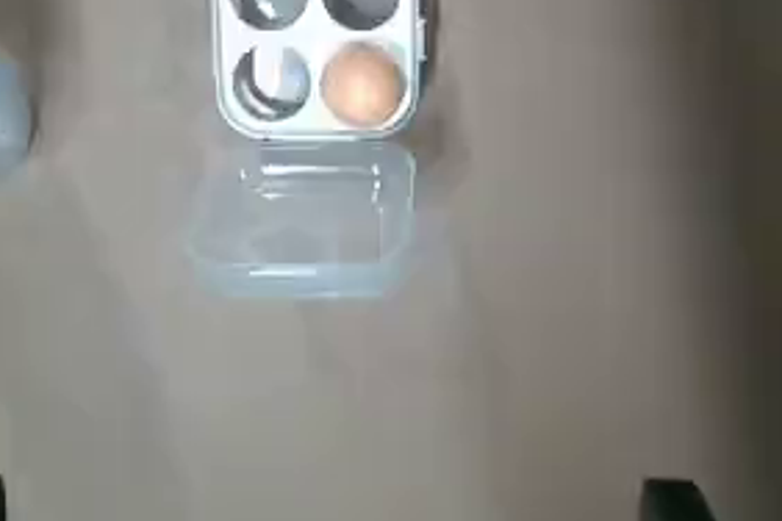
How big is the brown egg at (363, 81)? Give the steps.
True span: about 4.2 cm
Edge pixels: (363, 45), (363, 128)
Span in pixels = 128 - 45 = 83 px
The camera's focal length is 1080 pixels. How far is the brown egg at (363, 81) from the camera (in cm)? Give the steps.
Depth = focal length * true span / span in pixels = 1080 * 4.2 / 83 = 54.7 cm
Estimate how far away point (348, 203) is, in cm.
53.1
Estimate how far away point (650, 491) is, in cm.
13.8
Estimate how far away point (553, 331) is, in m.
0.601
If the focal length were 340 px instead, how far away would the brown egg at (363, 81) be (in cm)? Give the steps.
Depth = focal length * true span / span in pixels = 340 * 4.2 / 83 = 17.2 cm
